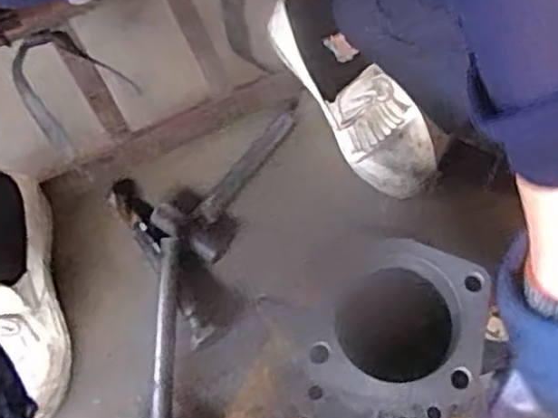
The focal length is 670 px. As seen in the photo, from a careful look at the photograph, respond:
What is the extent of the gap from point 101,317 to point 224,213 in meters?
0.150

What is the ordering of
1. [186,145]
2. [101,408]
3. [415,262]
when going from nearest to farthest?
[415,262] < [101,408] < [186,145]

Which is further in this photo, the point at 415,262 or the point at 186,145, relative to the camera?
the point at 186,145

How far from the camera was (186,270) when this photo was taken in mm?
662

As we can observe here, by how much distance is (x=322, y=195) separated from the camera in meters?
0.706

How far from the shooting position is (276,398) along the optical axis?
1.652 ft

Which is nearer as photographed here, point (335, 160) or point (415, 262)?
point (415, 262)

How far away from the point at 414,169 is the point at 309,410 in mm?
279

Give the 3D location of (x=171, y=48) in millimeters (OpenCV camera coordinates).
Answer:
(-99, -155, 683)

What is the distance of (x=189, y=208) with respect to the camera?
0.701 meters

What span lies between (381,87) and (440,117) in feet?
0.349

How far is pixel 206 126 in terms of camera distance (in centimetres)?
71.7

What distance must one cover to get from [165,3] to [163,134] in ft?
0.416

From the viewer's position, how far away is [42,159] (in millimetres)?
748

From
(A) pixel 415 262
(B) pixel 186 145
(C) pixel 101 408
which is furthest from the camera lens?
(B) pixel 186 145

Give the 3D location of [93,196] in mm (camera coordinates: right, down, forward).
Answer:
(-176, -12, 707)

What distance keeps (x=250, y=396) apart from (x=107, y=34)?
365 mm

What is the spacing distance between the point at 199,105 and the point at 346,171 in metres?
0.162

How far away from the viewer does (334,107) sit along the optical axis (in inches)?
25.29

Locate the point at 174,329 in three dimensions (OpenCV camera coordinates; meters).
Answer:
(-0.092, 0.111, 0.647)

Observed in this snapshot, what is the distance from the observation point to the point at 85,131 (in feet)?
2.243

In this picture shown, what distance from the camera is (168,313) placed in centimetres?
64.7
